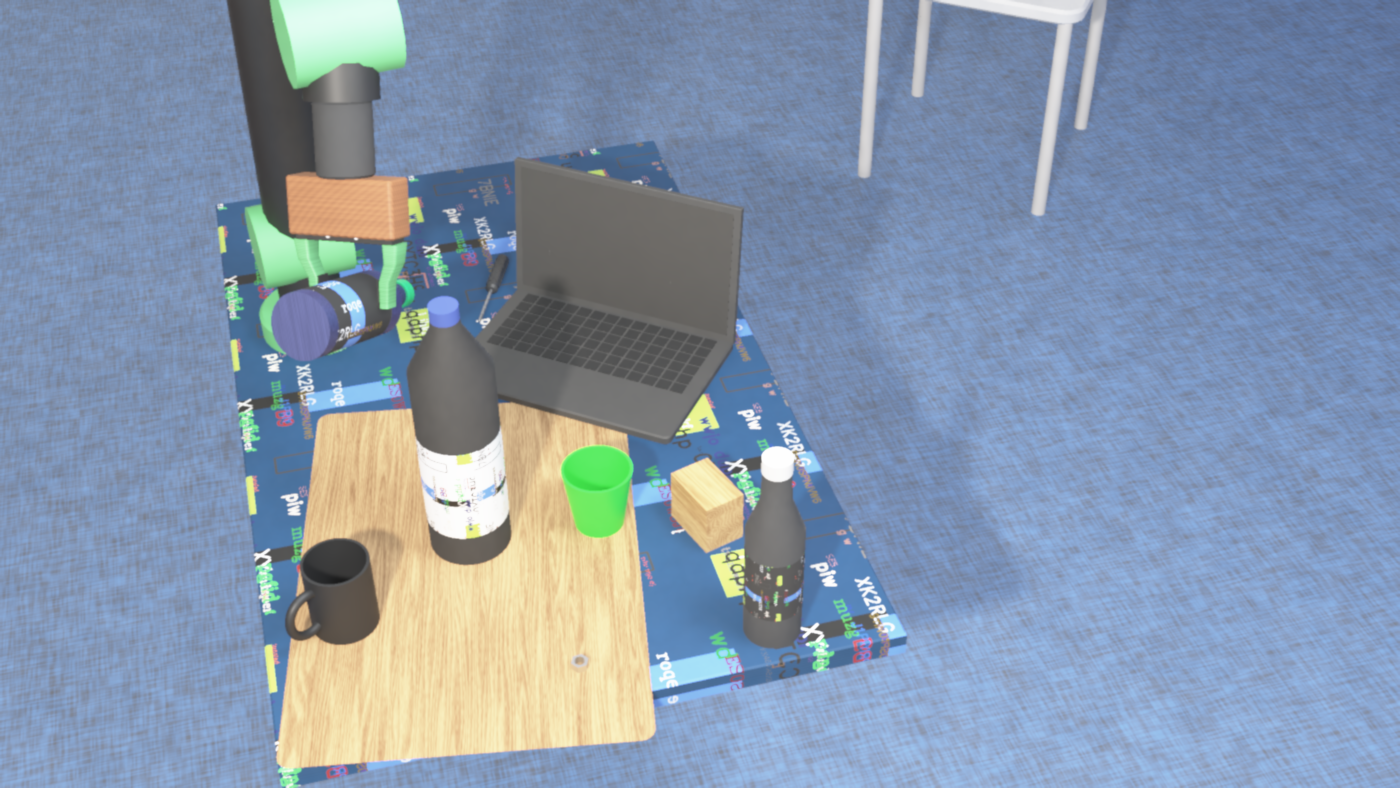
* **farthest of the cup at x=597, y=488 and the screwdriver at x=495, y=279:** the screwdriver
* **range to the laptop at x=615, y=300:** 212 centimeters
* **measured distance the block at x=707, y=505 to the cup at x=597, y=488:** 14 centimeters
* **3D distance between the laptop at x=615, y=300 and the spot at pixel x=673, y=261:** 11 centimeters
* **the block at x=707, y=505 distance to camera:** 178 centimeters
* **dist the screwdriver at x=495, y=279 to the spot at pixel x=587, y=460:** 43 centimeters
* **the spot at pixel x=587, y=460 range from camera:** 184 centimeters
